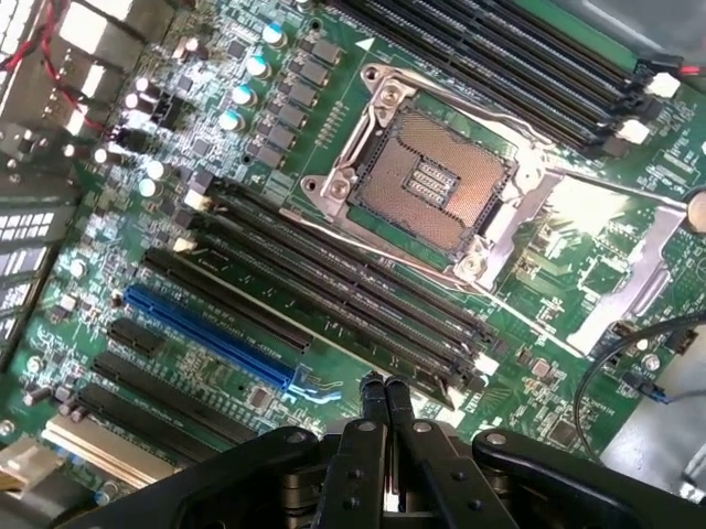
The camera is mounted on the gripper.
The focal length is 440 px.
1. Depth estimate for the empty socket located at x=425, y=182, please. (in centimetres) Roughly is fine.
20 cm
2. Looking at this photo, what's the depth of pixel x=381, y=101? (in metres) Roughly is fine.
0.19 m
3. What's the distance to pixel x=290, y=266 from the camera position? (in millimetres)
203 mm
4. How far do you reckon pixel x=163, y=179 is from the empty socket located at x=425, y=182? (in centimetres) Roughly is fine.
12 cm
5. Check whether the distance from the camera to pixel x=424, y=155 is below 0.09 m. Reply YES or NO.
NO
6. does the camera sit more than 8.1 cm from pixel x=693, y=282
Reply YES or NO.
YES
